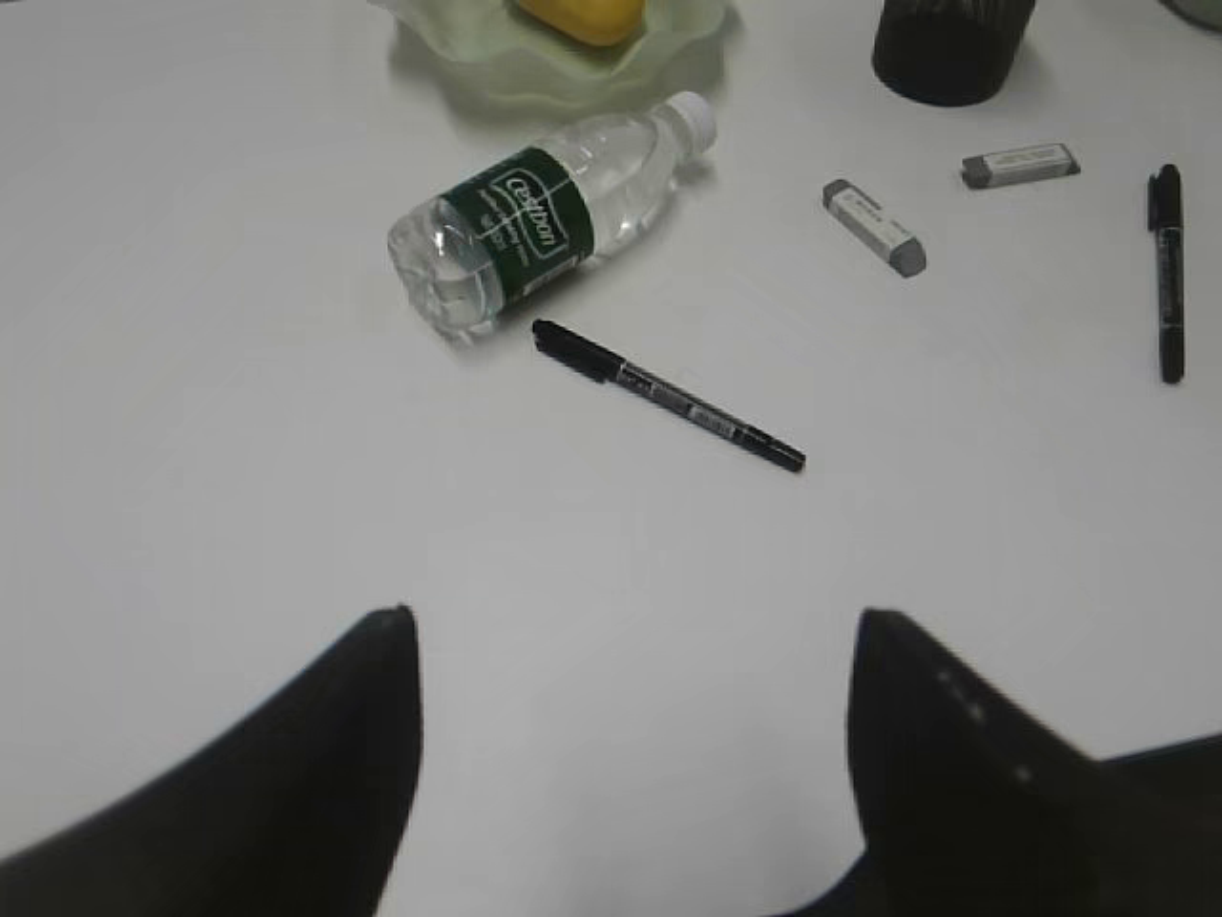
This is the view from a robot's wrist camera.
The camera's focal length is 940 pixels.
the bottle at (587,190) real-world length = 18 centimeters
width of the bottle at (587,190) = 6 centimeters
